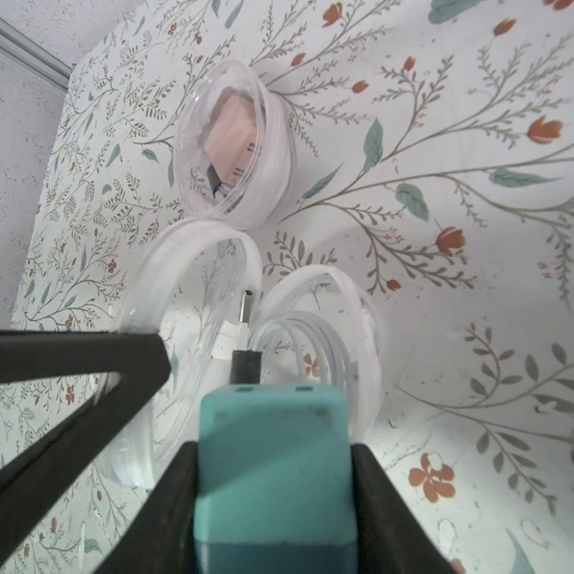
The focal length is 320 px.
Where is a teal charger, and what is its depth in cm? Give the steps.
Location: (274, 515)
Endpoints: (198, 479), (352, 479)
Span in pixels = 352 - 198 = 154 px
Real span: about 3.9 cm
Distance from the camera = focal length * real span / span in pixels = 320 * 3.9 / 154 = 8.1 cm
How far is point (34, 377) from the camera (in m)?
0.082
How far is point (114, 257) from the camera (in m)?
0.325
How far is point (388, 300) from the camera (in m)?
0.156
